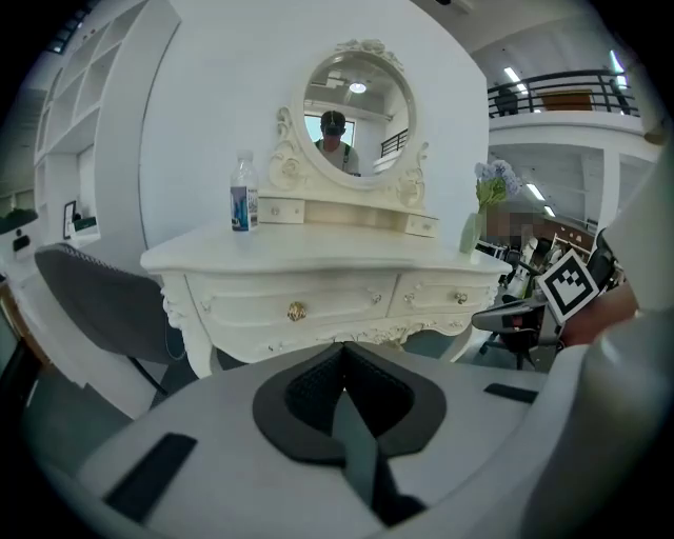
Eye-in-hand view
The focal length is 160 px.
Estimate the distance between the camera and the spot at pixel 241,138. -> 16.6 in
From this vantage point, how far off is the spot at pixel 427,220? -> 22.5 in
How far off is the spot at pixel 300,316 from whoever took this picture? -> 10.1 in
Does the spot at pixel 236,221 appear closer to the camera than the spot at pixel 487,314 in this picture? -> no
How distant is the spot at pixel 320,311 from the spot at pixel 427,220? -> 21.2 in
Is the distance from the camera to the spot at pixel 320,311 greater than the distance to the spot at pixel 303,262? -> yes
Give the 3D distance separating the spot at pixel 241,138 and the spot at pixel 300,316. -> 25.0 in
